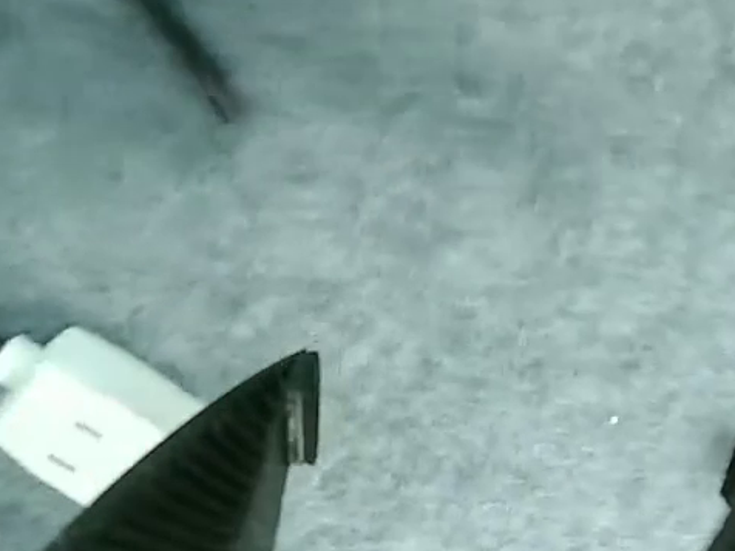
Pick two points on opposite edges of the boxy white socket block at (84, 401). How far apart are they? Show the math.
True span ≈ 3.3 cm
Edge pixels: (34, 474), (121, 350)
Apparent span = √((121 - 34)² + (474 - 350)²) = 151 px
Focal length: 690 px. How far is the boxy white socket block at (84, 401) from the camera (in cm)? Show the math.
Depth = focal length · true span / apparent span = 690 · 3.3 / 151 = 15.1 cm
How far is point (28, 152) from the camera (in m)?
0.146
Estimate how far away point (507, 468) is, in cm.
17.8
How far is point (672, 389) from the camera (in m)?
0.167
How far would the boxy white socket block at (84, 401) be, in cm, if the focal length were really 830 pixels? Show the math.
Depth = focal length · true span / apparent span = 830 · 3.3 / 151 = 18.1 cm
